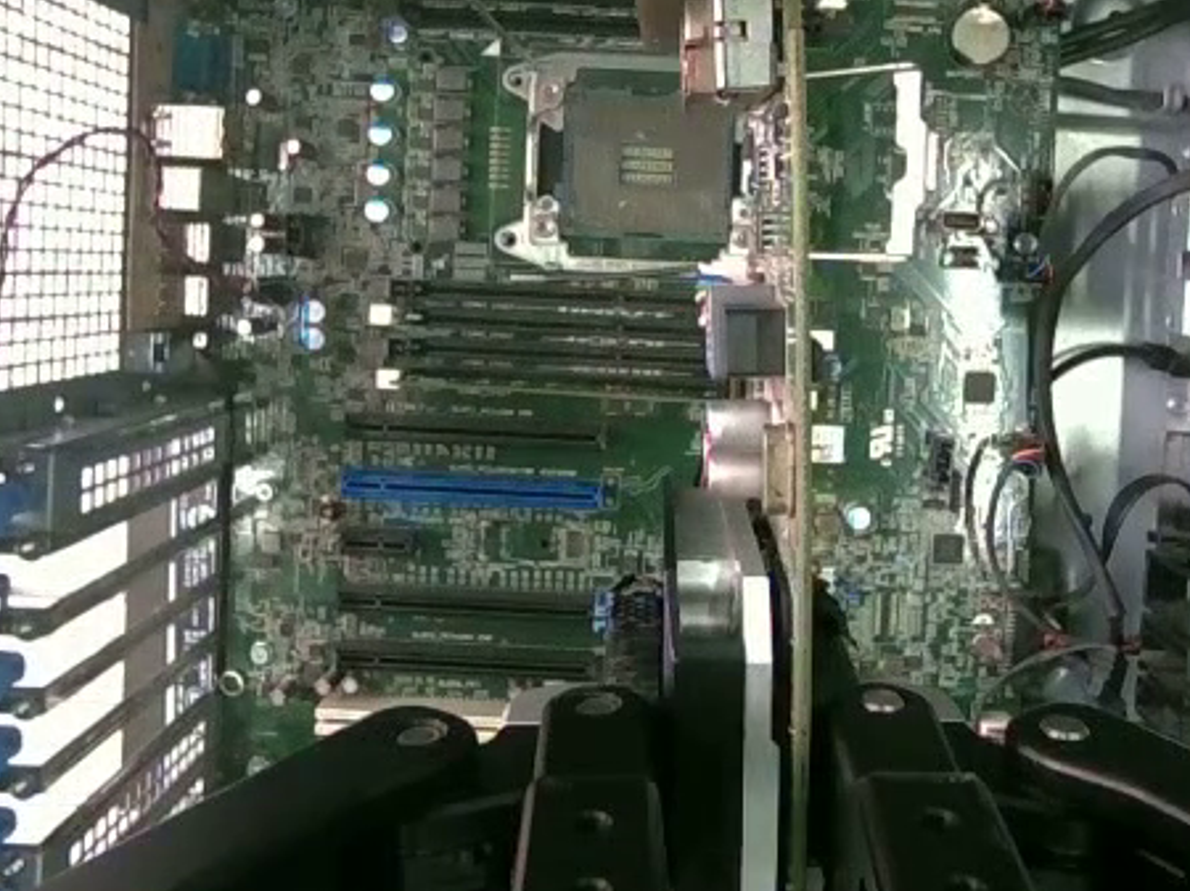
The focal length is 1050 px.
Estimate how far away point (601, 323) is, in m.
0.365
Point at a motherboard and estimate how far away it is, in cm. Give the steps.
Location: (482, 276)
Edges: (156, 329), (1020, 351)
Size in pixels = √((1020 - 156)² + (351 - 329)²) = 864 px
Real size ≈ 29.7 cm
Distance from the camera = focal length · real size / size in pixels = 1050 · 29.7 / 864 = 36.1 cm
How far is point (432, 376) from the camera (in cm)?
36.0
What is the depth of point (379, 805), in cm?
9.0
